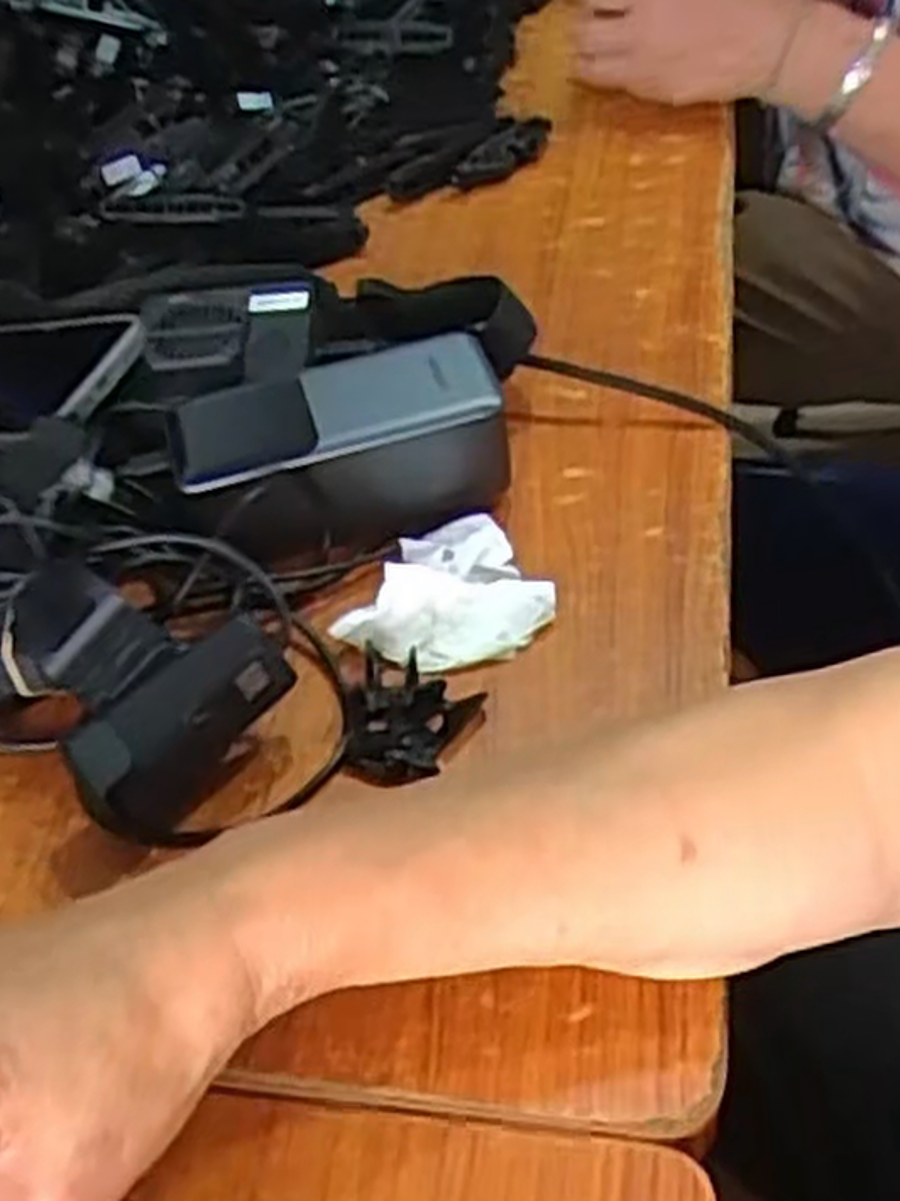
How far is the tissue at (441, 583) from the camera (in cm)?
47.4
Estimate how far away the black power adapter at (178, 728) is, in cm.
41.2
